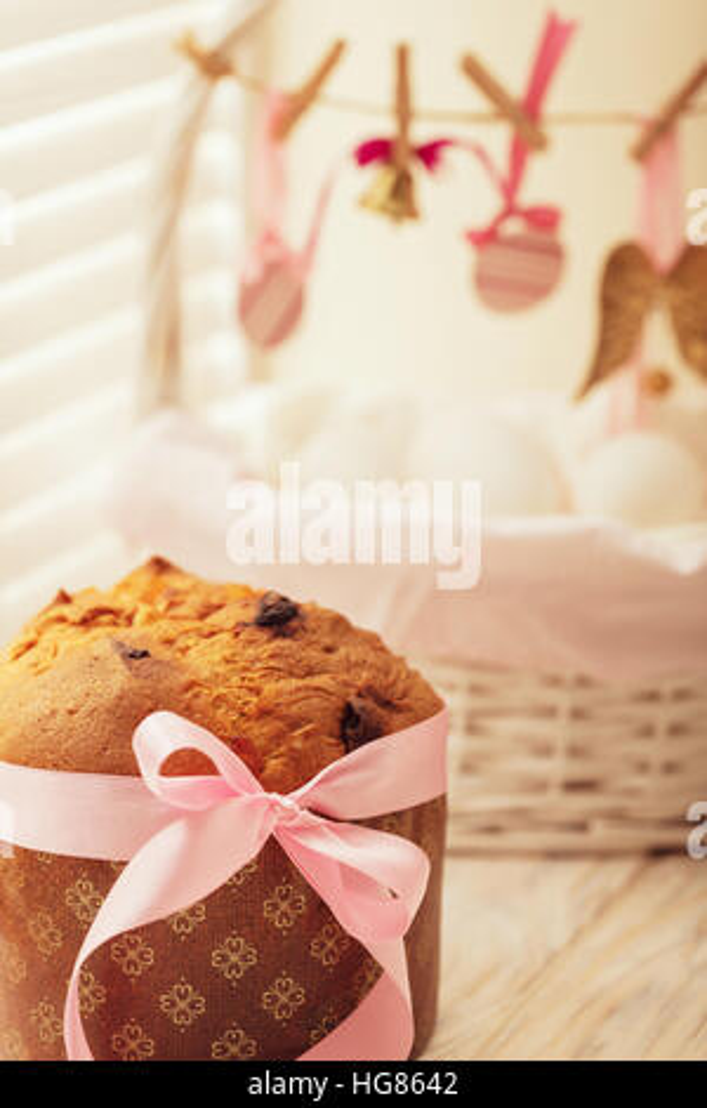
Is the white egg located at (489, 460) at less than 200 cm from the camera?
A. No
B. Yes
B
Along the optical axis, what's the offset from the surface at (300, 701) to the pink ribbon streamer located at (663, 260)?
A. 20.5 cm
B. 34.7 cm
A
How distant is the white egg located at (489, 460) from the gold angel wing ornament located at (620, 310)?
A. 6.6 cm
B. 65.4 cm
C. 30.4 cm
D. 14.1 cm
A
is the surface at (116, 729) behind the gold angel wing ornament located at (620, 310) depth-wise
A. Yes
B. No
B
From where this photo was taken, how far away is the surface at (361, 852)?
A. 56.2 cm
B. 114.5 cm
A
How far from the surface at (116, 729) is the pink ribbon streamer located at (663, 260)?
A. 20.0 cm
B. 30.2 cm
B
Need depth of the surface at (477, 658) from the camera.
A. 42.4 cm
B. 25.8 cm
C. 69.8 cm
C
